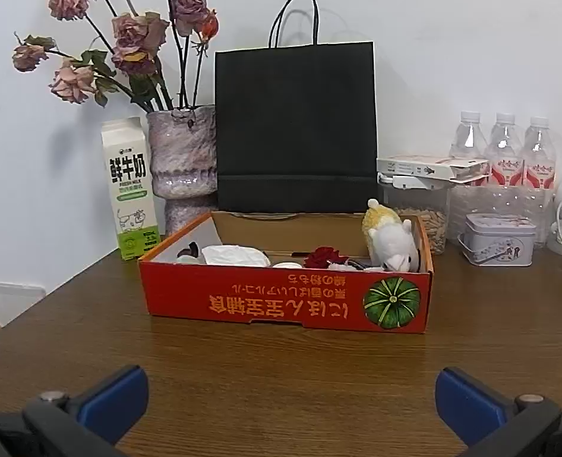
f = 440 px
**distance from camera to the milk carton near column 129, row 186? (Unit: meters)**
I'd estimate 0.695 m.

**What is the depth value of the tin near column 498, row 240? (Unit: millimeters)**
594 mm.

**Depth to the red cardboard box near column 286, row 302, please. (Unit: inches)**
About 18.2 in.

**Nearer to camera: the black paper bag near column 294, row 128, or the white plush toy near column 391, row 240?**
The white plush toy is closest.

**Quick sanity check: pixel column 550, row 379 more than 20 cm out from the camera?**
Yes.

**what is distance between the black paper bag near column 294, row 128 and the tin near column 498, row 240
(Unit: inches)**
I get 13.6 in.

